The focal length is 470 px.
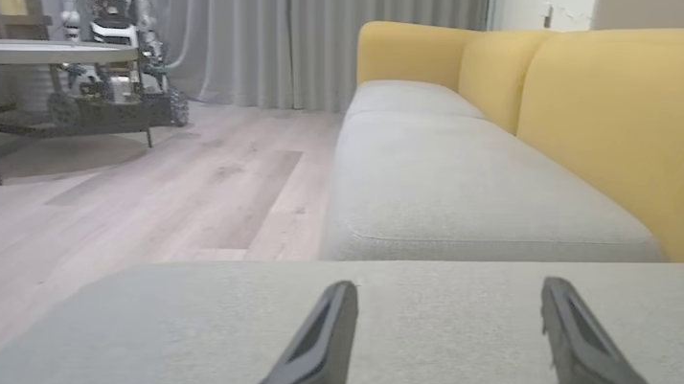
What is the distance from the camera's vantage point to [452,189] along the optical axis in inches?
31.49

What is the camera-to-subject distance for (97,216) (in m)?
1.685

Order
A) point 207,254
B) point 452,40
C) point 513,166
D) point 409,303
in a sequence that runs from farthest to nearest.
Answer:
point 452,40 > point 207,254 > point 513,166 > point 409,303

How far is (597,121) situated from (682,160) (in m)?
0.349

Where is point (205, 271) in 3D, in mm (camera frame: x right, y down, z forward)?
(-137, 83, 512)

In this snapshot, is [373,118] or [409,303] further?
[373,118]

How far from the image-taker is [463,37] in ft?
9.396

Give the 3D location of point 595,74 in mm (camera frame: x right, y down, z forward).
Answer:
(614, -296, 1085)

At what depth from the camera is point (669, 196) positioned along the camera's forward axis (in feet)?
2.398

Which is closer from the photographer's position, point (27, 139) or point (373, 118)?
point (373, 118)

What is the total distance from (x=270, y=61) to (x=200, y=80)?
0.559m

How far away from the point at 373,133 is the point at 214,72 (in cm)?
301.2

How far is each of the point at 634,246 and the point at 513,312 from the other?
1.407ft

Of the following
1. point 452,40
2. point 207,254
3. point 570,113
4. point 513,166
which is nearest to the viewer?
point 513,166

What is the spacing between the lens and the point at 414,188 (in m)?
0.817

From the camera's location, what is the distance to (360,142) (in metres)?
1.209

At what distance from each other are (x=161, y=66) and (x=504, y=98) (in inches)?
84.07

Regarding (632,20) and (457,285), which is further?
(632,20)

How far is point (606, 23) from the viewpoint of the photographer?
169.8cm

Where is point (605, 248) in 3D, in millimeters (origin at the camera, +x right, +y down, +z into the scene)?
(412, 84, 669)

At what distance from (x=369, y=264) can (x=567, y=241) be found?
354 mm

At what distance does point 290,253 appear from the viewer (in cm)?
142.7

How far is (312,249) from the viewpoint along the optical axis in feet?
4.769
